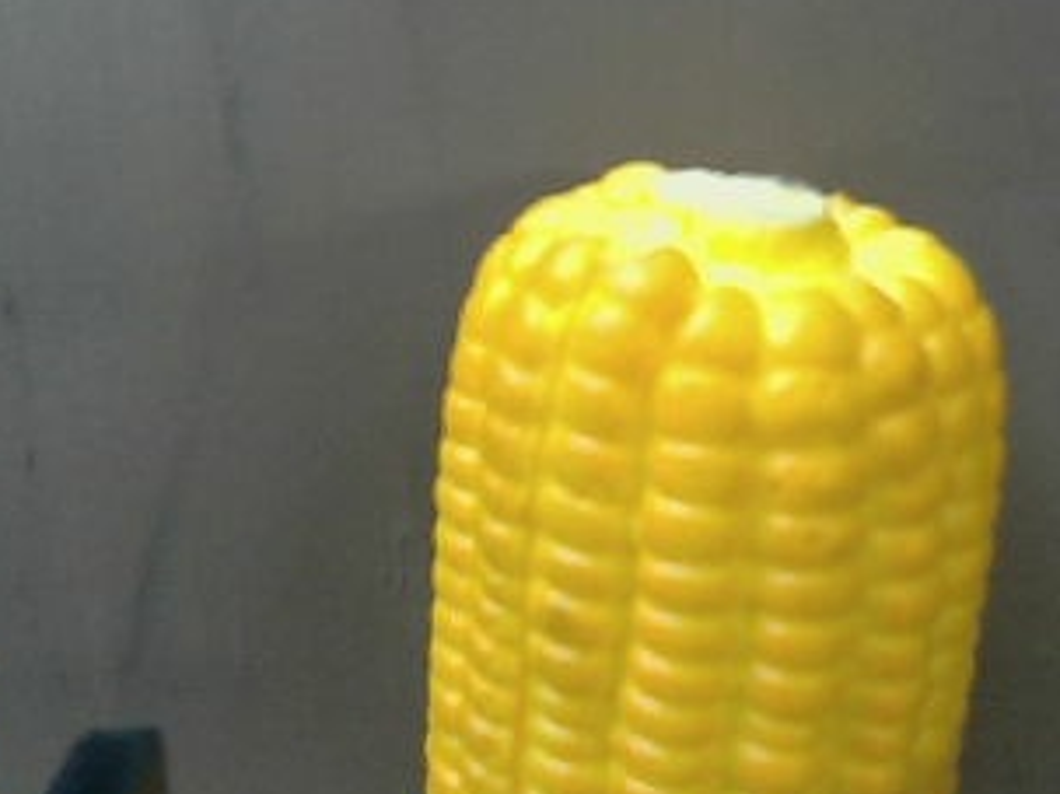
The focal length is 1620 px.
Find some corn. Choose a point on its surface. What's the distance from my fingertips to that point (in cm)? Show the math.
Where the fingertips would meet: pixel (648, 761), depth ≈ 16.0 cm
Corn: pixel (718, 463), depth ≈ 12.4 cm
Ahead = object depth - fingertip depth = 12.4 - 16.0 = -3.6 cm
Right of the fingertips ≈ 0.3 cm
Down from the fingertips ≈ -3.6 cm
Straight-line distance = √(ahead² + right² + down²) = √((-3.6)² + 0.3² + (-3.6)²) = 5.1 cm
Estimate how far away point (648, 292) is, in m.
0.128
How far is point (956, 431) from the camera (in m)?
0.130
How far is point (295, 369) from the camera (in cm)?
17.9
